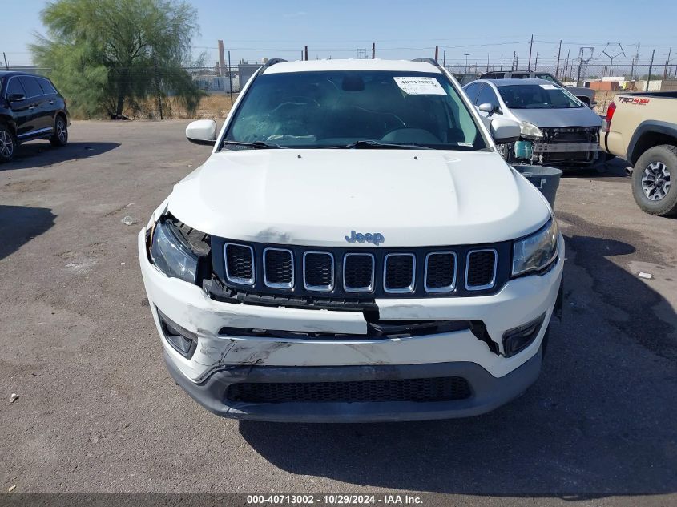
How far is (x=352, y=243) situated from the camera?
7.25 ft

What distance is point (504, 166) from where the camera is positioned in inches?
122

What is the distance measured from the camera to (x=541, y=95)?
34.6 ft

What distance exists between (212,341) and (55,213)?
598 cm

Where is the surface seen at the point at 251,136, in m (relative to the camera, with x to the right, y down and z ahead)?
(-0.58, -0.79, 3.68)

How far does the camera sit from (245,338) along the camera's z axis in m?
2.24

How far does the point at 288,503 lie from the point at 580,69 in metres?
40.5

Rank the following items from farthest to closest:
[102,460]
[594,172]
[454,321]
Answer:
[594,172]
[102,460]
[454,321]

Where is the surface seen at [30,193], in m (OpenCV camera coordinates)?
(-4.79, -0.93, 8.47)

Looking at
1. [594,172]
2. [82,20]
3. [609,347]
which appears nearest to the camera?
[609,347]

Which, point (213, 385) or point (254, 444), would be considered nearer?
point (213, 385)

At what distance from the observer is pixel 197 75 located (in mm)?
26328

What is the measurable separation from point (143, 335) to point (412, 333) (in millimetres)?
2357

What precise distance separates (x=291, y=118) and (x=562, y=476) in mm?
2701

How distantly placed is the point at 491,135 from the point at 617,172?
7.92 m

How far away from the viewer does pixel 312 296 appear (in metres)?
2.25

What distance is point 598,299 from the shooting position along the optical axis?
4.46m

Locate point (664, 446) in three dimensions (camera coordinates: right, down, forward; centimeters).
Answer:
(162, 96, 271)

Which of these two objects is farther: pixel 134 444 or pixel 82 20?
pixel 82 20

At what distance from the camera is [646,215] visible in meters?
7.10

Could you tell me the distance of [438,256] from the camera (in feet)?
7.39

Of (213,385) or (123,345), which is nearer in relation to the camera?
(213,385)

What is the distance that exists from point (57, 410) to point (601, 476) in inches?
112
